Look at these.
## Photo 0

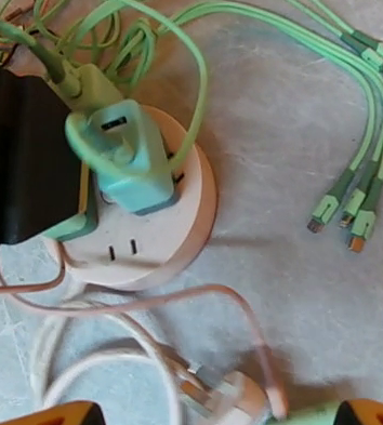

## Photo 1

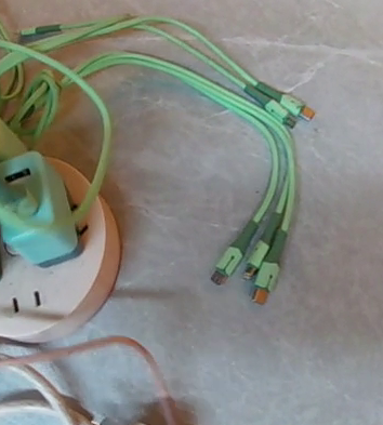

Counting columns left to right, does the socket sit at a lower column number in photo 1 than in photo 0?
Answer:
yes
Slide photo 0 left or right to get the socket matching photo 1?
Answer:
left
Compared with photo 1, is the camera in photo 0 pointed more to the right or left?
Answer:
left
